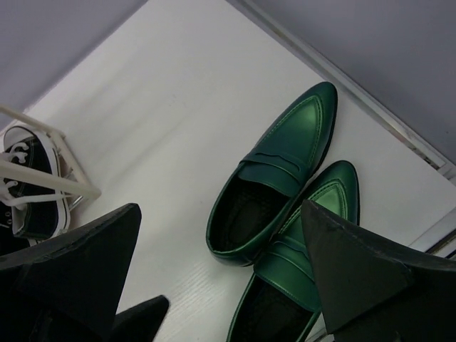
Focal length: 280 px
Query: Sideways, where's the black sneaker @ [40, 211] compared to the fingertips?
Result: 0.301 metres left
Query: Teleop check — nudging the hand 0.3 metres forward, would it still be short of the black sneaker @ [40, 211]?
Result: no
